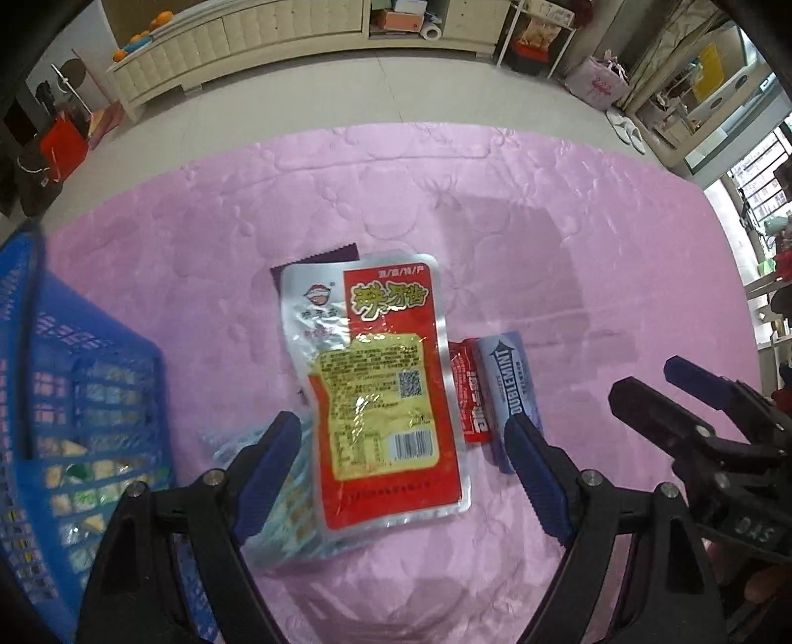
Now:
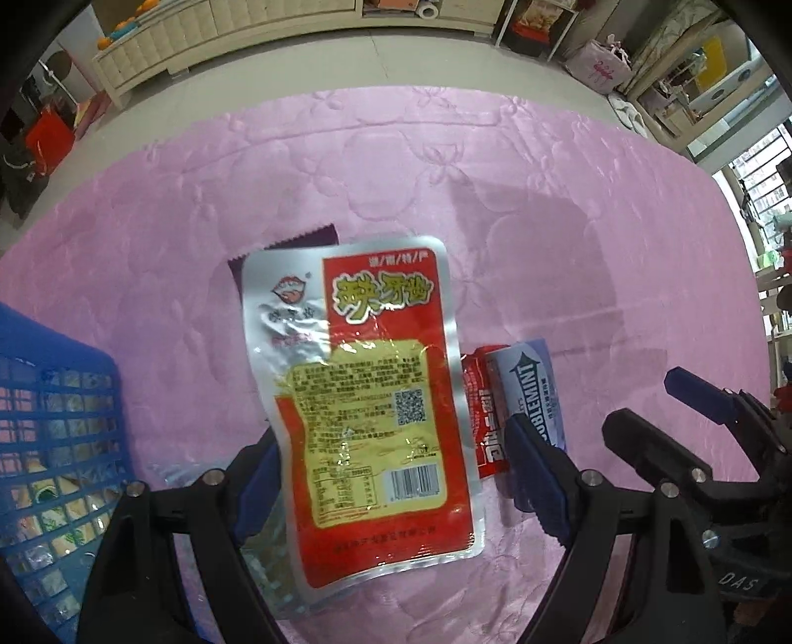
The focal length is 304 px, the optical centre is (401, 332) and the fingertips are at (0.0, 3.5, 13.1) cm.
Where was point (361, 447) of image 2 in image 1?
[372, 415]
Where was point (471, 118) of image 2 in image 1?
[465, 151]
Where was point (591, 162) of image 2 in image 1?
[570, 185]
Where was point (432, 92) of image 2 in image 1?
[432, 128]
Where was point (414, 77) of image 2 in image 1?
[418, 101]
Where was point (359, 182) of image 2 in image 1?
[372, 208]
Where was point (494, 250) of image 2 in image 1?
[480, 263]
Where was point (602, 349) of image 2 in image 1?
[575, 343]
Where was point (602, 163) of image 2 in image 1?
[581, 185]
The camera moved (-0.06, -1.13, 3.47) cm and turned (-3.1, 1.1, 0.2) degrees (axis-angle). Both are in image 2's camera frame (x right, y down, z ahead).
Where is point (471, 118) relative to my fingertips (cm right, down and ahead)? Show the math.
Match in image 1: (465, 151)
Lens distortion: too large to triangulate
Estimated depth ≈ 14.7 cm
Right of the camera ≈ 4.3 cm
Down from the camera ≈ -13.0 cm
From the fingertips = (right, down, depth) − fingertips = (4.3, -13.0, 14.7) − (0.0, 3.5, 13.1) = (4.3, -16.5, 1.6) cm
Would closing now pinch that exact spot? no
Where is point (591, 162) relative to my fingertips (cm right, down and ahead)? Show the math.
Match in image 1: (570, 185)
Lens distortion: too large to triangulate
Estimated depth ≈ 15.5 cm
Right of the camera ≈ 13.1 cm
Down from the camera ≈ -11.7 cm
From the fingertips = (right, down, depth) − fingertips = (13.1, -11.7, 15.5) − (0.0, 3.5, 13.1) = (13.1, -15.2, 2.4) cm
Would closing now pinch that exact spot? no
